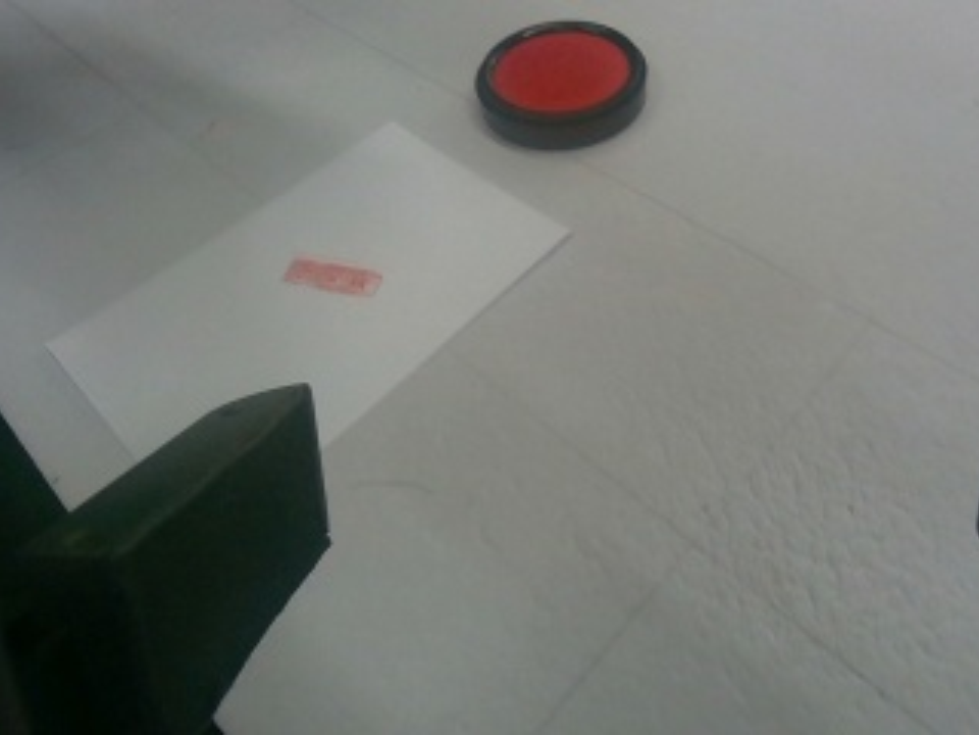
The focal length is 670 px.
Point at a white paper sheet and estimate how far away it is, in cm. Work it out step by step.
Location: (224, 332)
Endpoints: (120, 436), (499, 192)
Apparent size = √((499 - 120)² + (436 - 192)²) = 451 px
Actual size ≈ 14.6 cm
Distance = focal length · actual size / apparent size = 670 · 14.6 / 451 = 21.7 cm
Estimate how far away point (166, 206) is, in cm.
25.5
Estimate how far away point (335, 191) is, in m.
0.254
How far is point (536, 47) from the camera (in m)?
0.277
